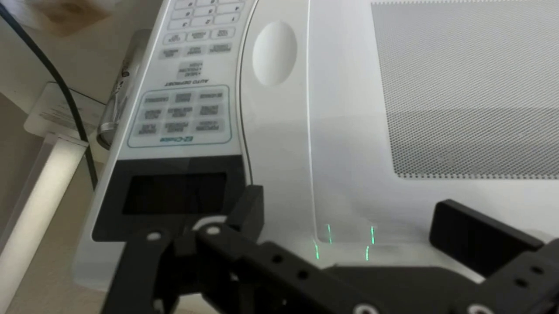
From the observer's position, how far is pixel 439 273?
93 mm

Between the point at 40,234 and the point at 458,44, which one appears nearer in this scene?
the point at 458,44

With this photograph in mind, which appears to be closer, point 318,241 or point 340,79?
point 318,241

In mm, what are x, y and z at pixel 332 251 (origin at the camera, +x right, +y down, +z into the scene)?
(25, 46, 156)

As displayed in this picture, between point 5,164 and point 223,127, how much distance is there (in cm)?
89.7

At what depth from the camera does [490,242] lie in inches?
3.79

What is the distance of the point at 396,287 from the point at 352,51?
163 millimetres

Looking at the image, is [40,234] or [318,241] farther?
[40,234]

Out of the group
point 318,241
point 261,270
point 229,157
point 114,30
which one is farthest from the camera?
point 114,30

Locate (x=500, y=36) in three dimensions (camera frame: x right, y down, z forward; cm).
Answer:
(14.1, -7.8, 20.6)

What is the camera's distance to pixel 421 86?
0.197 m

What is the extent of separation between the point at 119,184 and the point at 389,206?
0.151m

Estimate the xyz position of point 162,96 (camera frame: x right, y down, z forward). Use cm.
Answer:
(-7.9, -4.1, 21.3)

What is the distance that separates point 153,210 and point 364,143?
0.123 m

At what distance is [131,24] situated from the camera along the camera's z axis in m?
0.395

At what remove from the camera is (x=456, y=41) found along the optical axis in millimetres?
209

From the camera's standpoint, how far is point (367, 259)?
0.151 m

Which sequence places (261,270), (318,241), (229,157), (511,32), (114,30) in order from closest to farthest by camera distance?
(261,270) < (318,241) < (229,157) < (511,32) < (114,30)

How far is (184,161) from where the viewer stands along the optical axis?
0.188m

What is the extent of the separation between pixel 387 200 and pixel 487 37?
0.133 m

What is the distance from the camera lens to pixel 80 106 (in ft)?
1.747

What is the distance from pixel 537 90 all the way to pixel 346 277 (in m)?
0.178

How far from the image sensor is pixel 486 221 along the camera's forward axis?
11.9 cm
